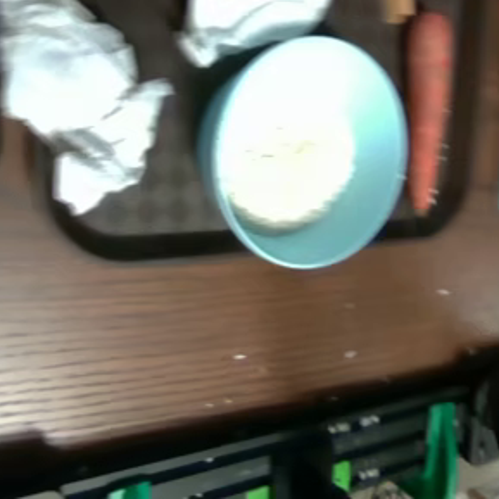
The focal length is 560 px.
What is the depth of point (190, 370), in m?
0.327
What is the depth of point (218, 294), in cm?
33.0
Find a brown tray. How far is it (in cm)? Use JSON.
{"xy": [157, 221], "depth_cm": 30.3}
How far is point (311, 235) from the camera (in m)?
0.324
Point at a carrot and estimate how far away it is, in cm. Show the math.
Location: (430, 26)
Endpoints: (429, 12), (429, 208)
Apparent size = 208 - 12 = 196 px
Physical size ≈ 12.7 cm
Distance = focal length × physical size / apparent size = 560 × 12.7 / 196 = 36.3 cm
